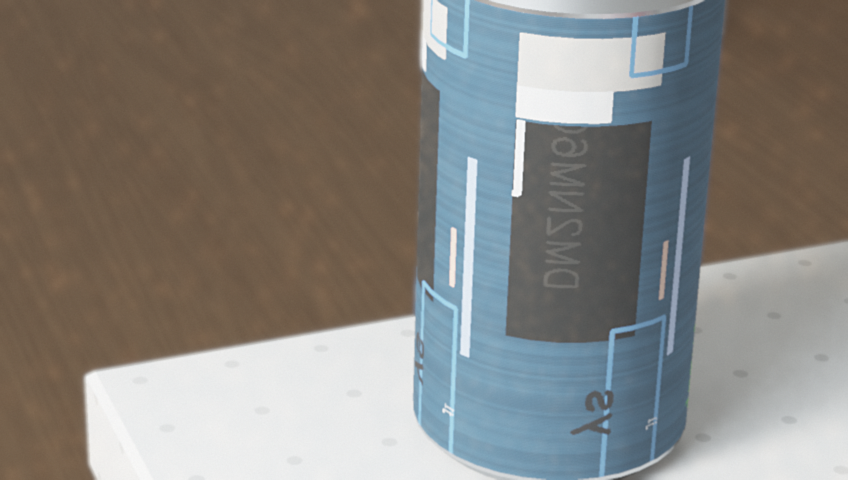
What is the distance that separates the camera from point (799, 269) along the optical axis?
60.4 centimetres

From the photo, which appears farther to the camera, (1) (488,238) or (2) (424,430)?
(2) (424,430)

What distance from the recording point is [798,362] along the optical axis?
0.558 meters

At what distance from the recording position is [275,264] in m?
2.261

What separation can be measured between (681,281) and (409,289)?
173.4 centimetres

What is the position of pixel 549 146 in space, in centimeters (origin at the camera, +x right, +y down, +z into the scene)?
(2.6, -2.0, 46.0)

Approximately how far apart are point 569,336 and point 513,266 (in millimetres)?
21

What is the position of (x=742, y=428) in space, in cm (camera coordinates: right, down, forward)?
(7.7, 4.6, 52.8)

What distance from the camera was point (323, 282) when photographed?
2.229m

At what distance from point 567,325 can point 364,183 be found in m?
1.969

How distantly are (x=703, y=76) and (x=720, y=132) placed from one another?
84.66 inches

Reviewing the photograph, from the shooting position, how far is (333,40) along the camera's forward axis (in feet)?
9.278

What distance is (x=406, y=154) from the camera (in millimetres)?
2516

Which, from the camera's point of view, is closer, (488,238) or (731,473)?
(488,238)

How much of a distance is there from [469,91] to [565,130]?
2.3cm

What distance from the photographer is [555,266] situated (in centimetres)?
47.2

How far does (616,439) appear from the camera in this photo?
1.623 ft

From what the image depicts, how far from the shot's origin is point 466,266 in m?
0.481

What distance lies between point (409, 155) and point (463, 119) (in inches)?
80.60

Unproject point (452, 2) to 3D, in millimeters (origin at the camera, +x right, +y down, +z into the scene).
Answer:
(6, -50, 459)
